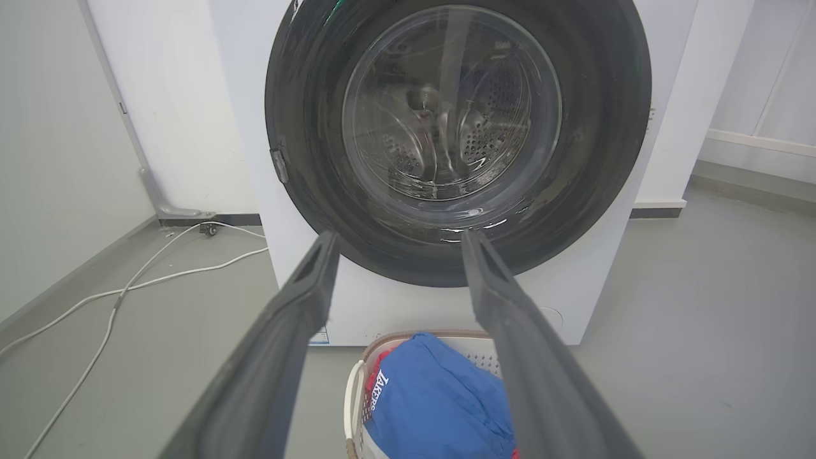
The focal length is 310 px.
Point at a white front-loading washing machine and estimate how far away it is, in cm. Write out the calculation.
Pixel: (446, 116)
Edges: (250, 172), (643, 172)
Apparent size = 643 - 250 = 393 px
Real size ~ 60.0 cm
Depth = focal length * real size / apparent size = 310 * 60.0 / 393 = 47.3 cm
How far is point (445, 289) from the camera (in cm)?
58.1
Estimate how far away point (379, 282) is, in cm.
57.8
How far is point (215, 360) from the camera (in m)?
0.679
